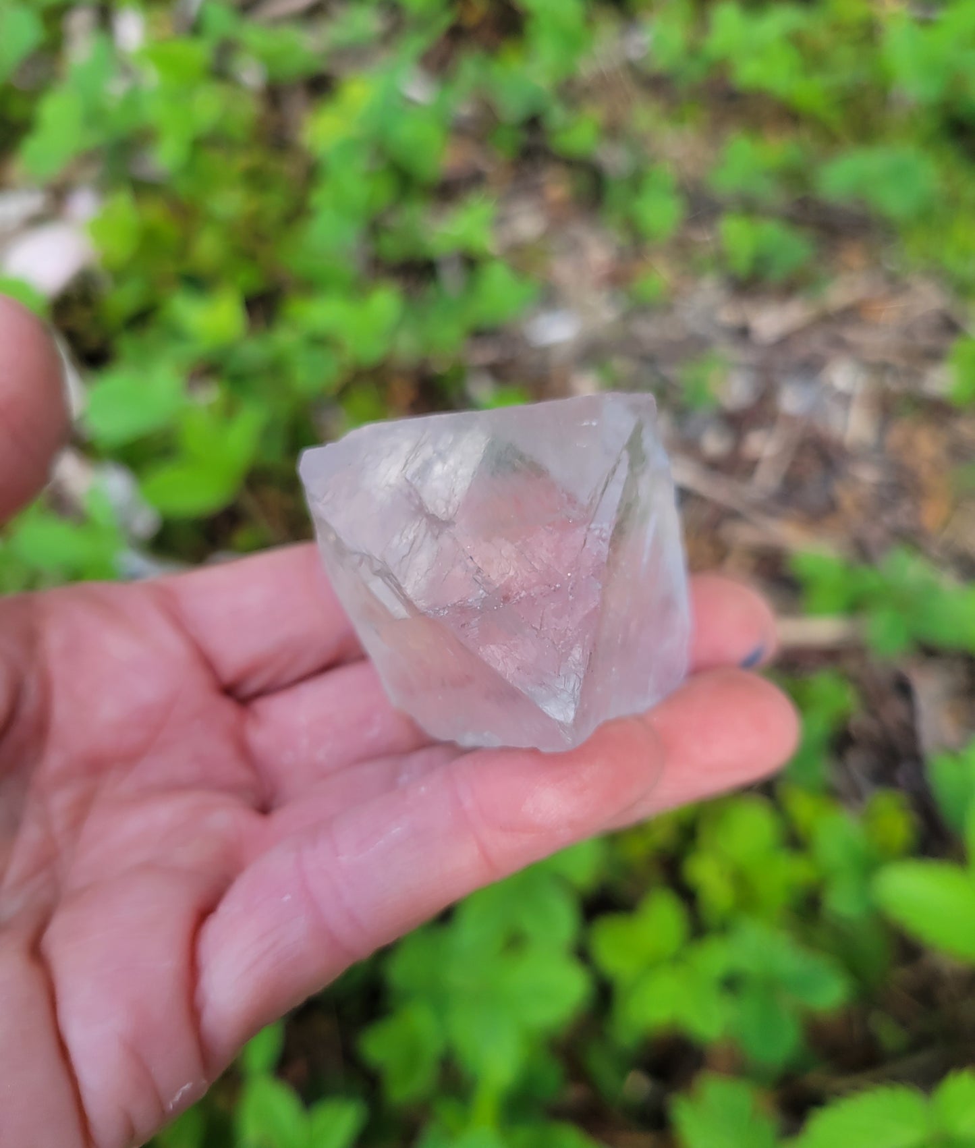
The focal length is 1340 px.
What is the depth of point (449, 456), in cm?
28.6
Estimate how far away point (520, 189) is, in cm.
49.2
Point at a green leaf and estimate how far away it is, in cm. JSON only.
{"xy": [883, 180], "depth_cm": 45.3}
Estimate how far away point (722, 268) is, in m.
0.476
